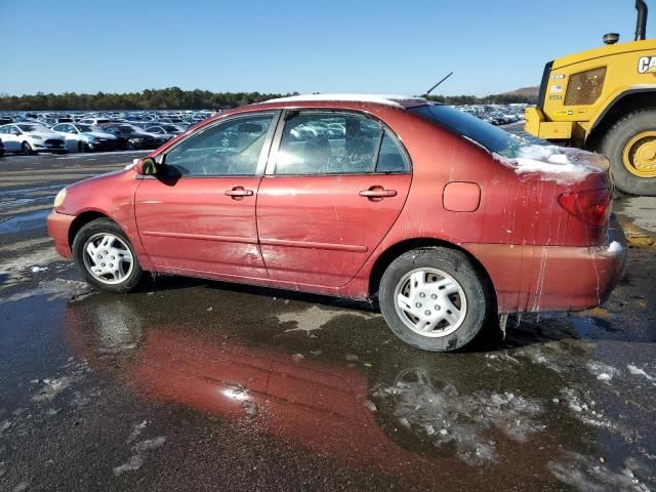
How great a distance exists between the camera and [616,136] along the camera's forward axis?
301 inches

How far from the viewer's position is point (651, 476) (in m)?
2.14

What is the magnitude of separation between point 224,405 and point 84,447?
712 millimetres

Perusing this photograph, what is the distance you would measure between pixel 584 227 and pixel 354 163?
147 centimetres

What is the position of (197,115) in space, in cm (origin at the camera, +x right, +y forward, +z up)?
(-1730, 6588, 1730)

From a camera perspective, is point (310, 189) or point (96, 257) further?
point (96, 257)

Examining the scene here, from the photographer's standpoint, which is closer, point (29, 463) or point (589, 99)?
point (29, 463)

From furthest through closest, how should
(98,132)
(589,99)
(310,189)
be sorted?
(98,132), (589,99), (310,189)

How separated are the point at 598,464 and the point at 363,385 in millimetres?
1238

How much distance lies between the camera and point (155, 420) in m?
2.66

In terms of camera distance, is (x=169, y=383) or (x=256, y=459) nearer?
(x=256, y=459)

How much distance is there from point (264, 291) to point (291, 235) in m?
1.22

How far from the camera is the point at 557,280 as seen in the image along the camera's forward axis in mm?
2969

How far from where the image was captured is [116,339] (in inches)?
145

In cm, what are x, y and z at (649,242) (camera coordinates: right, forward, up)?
(361, 559, 4)

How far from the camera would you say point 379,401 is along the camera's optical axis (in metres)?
2.78

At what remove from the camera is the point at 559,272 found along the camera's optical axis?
9.68ft

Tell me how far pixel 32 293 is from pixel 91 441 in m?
2.77

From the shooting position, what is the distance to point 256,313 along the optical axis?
4.11 metres

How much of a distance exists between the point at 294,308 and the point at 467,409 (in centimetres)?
188

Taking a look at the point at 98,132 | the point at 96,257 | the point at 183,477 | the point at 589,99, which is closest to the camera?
the point at 183,477

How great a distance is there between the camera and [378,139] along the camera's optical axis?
131 inches

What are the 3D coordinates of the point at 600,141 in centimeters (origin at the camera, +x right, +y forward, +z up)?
(436, 798, 167)
